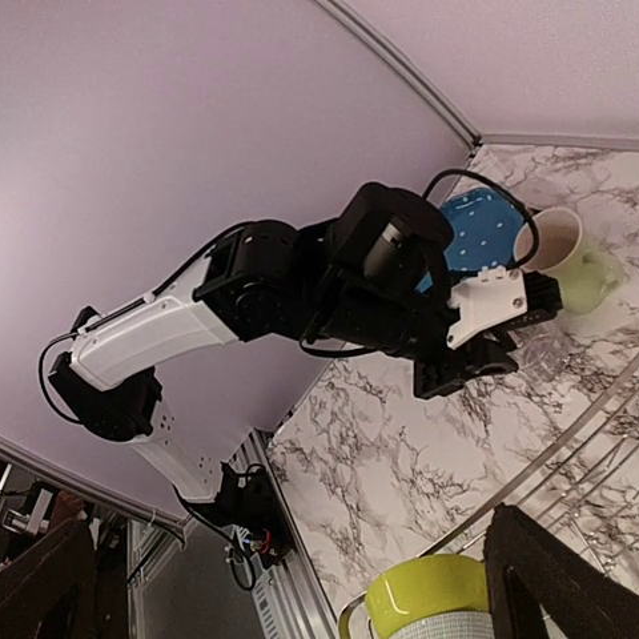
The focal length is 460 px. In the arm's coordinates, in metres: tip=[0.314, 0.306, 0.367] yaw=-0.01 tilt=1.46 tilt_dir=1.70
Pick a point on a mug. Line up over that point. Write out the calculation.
Mug: at (587, 273)
Where the gripper would land: (632, 616)
Offset right in the image ≈ 0.118 m (as if seen from straight overhead; perspective puts the point's pixel left of the landing spot)
Offset up in the image ≈ 0.284 m
Image right, in the arm's axes = (cos(yaw), sin(yaw)) = (cos(-0.01), sin(-0.01)) = (1.000, -0.010)
Image up, in the arm's axes = (-sin(yaw), cos(yaw)) = (0.010, 1.000)
Move = offset right × image right + offset up × image up = 0.118 × (1.000, -0.010) + 0.284 × (0.010, 1.000) = (0.121, 0.283) m
Target = tip + move = (0.314, 0.306) + (0.121, 0.283) = (0.435, 0.589) m
Distance to move = √(0.121² + 0.283²) = 0.308 m
Already lined up (within 0.02 m)? 0.308 ≥ 0.02, so no
